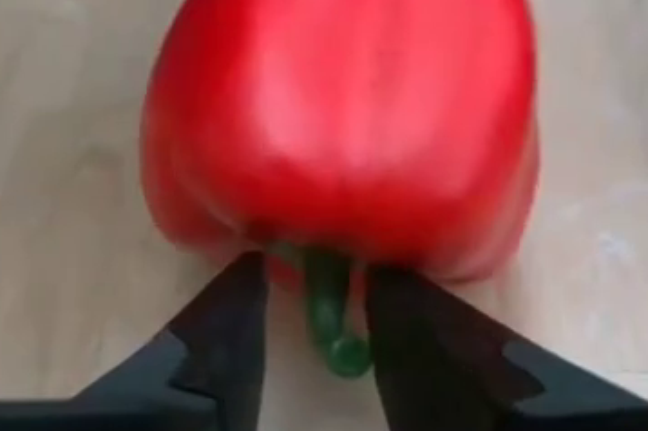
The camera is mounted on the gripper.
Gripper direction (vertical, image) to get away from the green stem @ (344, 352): up.
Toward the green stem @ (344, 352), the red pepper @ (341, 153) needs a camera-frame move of 0.002 metres to the right, 0.035 metres down and 0.012 metres forward.
